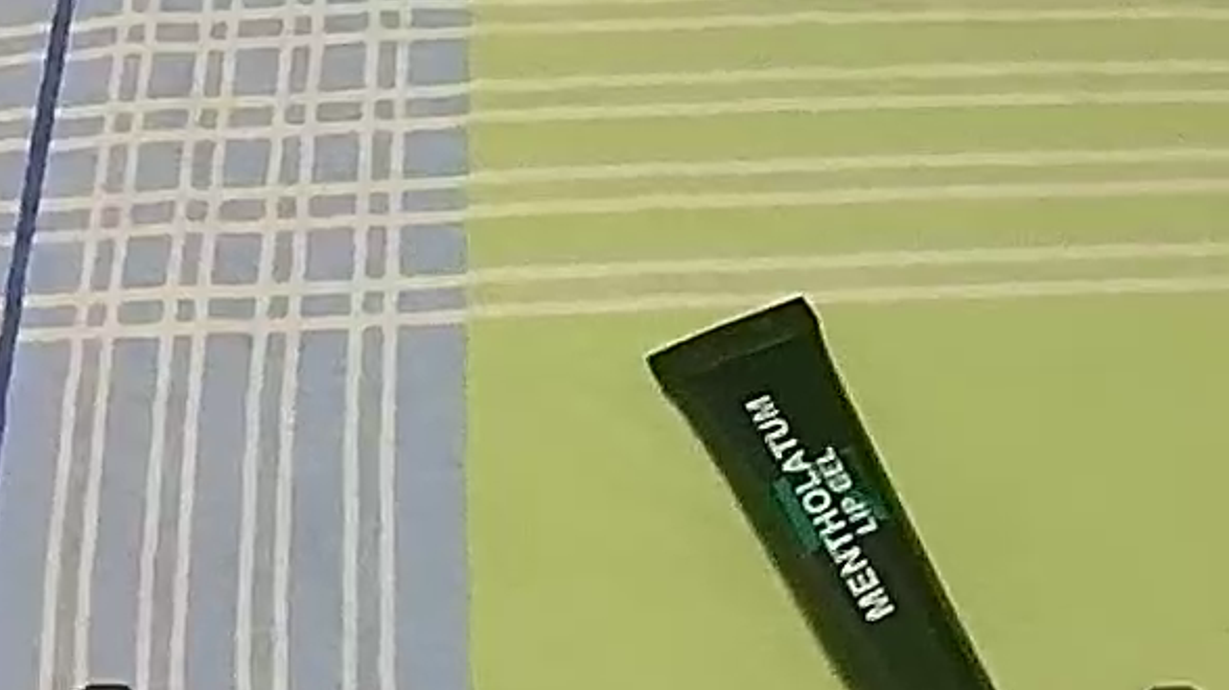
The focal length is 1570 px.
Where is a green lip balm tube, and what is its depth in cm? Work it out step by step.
Position in the image: (757, 387)
Opposite edges: (805, 618), (921, 547)
Apparent size = sqrt((921 - 805)^2 + (618 - 547)^2) = 136 px
Physical size ≈ 1.8 cm
Distance from the camera = focal length * physical size / apparent size = 1570 * 1.8 / 136 = 20.8 cm
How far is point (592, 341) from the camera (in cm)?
22.9
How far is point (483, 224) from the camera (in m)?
0.24
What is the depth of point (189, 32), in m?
0.25
